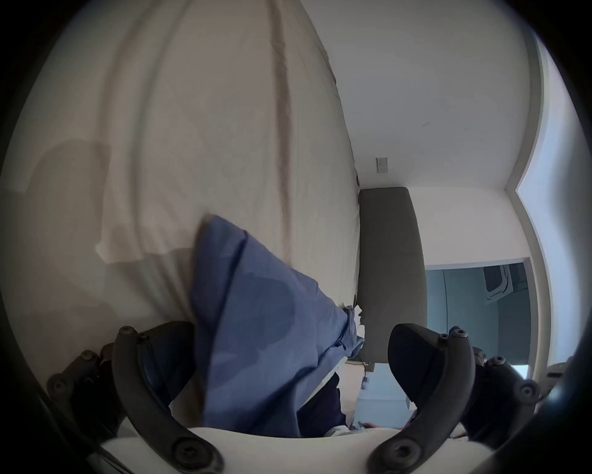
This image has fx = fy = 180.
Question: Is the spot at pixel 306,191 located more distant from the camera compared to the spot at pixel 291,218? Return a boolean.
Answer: True

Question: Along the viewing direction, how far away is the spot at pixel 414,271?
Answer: Approx. 103.2 cm

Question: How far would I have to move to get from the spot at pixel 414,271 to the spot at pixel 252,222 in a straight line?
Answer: Approx. 124.2 cm

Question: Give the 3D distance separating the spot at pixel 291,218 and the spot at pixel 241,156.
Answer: Approx. 12.6 cm

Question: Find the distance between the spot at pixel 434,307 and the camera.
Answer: Approx. 278.1 cm

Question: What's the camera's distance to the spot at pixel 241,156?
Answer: Approx. 16.4 cm

